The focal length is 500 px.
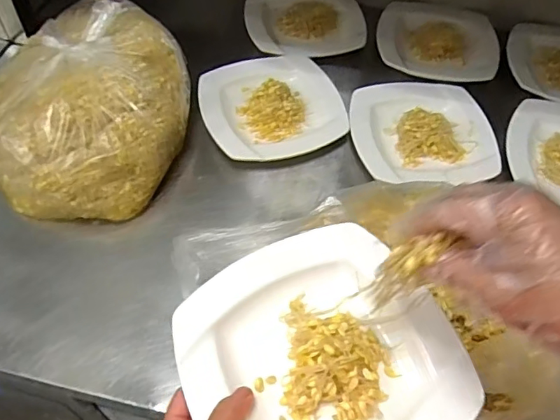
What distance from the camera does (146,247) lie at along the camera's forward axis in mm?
617

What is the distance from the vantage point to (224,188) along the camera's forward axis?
2.178 ft

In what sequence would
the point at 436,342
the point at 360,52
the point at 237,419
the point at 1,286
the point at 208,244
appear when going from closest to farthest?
1. the point at 237,419
2. the point at 436,342
3. the point at 208,244
4. the point at 1,286
5. the point at 360,52

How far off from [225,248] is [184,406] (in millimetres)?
186

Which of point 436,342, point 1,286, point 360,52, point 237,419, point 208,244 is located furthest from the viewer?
point 360,52

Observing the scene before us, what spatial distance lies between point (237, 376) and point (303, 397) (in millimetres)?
54

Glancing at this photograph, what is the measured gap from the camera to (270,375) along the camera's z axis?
392mm

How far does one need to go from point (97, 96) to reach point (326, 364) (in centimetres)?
42.8

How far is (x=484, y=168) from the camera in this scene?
662mm

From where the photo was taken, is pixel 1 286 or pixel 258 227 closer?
pixel 258 227

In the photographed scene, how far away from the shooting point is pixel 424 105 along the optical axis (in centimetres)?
72.1

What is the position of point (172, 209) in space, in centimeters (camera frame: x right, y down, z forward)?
(-13.7, -0.1, 64.1)

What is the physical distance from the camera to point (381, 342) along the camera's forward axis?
40.2cm

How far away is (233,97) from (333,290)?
40.2 centimetres

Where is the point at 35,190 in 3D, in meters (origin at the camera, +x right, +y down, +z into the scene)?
(-0.289, -0.023, 0.595)

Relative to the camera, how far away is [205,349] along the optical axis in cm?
38.8

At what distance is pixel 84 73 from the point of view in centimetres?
61.4

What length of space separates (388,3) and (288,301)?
2.055 feet

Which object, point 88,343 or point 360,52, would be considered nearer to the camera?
point 88,343

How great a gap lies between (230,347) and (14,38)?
640 millimetres

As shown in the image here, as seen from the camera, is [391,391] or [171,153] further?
[171,153]

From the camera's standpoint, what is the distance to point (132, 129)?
1.965 feet

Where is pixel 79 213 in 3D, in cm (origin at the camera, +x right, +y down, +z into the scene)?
(-24.0, 0.4, 60.2)
